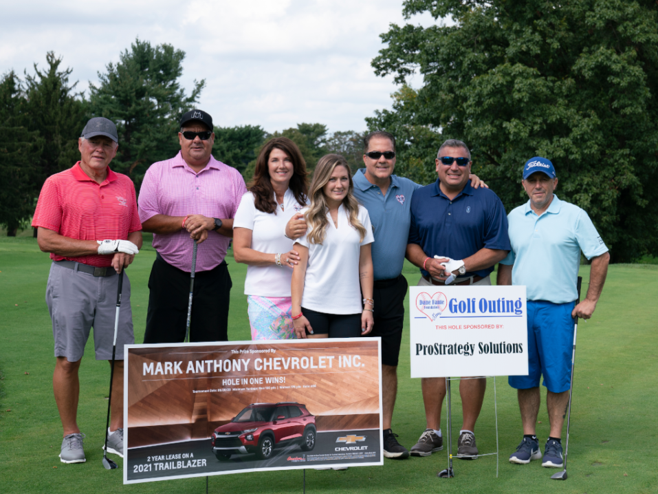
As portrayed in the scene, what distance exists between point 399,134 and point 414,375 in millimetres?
26558

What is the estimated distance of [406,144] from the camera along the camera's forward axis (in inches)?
1160

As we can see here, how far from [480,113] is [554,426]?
2242 centimetres

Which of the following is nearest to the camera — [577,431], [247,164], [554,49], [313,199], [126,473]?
[126,473]

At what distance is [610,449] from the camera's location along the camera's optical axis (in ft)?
15.3

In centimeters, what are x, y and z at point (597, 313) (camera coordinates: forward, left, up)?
(1124, -453, -112)

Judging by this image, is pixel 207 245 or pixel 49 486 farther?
pixel 207 245

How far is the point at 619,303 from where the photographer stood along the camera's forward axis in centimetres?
1237

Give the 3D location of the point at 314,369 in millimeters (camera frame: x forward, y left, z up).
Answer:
(4038, 88, -745)

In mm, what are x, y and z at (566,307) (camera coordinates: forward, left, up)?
(4591, -1636, -420)

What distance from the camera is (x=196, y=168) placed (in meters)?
4.89

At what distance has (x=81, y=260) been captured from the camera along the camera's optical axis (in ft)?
14.7

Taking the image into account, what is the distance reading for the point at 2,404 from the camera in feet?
18.4

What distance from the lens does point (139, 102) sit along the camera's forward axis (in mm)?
50113

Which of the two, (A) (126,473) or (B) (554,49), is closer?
(A) (126,473)

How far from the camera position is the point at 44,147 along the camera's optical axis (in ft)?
146

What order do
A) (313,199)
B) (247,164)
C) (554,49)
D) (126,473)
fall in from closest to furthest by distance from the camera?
(126,473) < (313,199) < (554,49) < (247,164)

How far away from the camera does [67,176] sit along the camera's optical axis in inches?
177

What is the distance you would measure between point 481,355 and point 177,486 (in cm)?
208

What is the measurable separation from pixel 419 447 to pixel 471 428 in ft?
1.36

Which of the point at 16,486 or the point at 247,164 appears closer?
the point at 16,486

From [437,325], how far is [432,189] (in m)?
1.07

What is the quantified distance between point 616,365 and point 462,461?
378 cm
